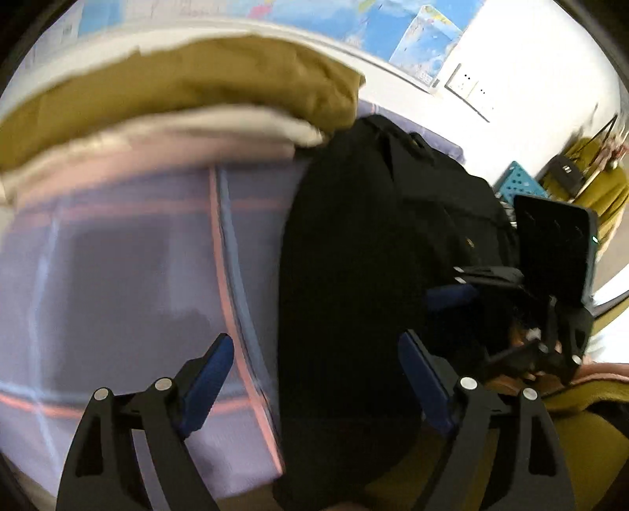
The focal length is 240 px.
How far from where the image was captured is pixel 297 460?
9.7 centimetres

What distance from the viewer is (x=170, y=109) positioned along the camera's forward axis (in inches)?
5.03

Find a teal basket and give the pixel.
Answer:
[519,181]

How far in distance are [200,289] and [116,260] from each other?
6.1 centimetres

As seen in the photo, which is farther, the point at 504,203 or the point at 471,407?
the point at 504,203

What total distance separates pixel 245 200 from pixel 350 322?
119mm

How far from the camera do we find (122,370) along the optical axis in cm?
8.8

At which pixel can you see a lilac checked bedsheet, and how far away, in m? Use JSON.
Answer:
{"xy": [130, 275], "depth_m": 0.112}

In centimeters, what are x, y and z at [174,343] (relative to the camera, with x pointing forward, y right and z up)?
(10.7, -7.4, -3.9)

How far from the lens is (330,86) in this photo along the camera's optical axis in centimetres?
20.1

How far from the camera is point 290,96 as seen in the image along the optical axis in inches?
7.06

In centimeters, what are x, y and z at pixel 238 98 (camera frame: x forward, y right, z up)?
(15.7, -6.4, 14.2)

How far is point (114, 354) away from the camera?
0.295ft

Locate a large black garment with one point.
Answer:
[366,275]

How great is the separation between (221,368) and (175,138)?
170 millimetres

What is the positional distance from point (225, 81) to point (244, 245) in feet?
0.442

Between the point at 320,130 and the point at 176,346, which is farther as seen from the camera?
the point at 320,130

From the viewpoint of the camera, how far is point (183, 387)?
0.067 meters

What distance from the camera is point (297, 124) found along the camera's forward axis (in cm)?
20.8

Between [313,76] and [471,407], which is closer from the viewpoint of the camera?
[471,407]
